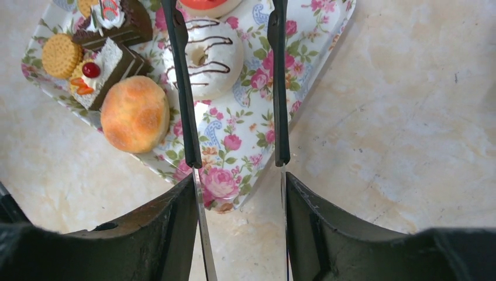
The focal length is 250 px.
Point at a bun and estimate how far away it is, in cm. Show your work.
Location: (135, 114)
Opposite edges: (135, 76), (135, 153)
Span in the image = 153 - 76 = 77 px
Actual span: about 6.6 cm
Depth = focal length * actual span / span in the image = 250 * 6.6 / 77 = 21.4 cm
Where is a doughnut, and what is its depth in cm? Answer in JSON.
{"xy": [214, 56], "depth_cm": 19.6}
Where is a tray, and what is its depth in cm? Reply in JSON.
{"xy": [252, 117], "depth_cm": 21.8}
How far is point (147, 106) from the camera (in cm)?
20.9
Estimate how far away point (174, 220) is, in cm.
9.0
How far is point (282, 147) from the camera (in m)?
0.129
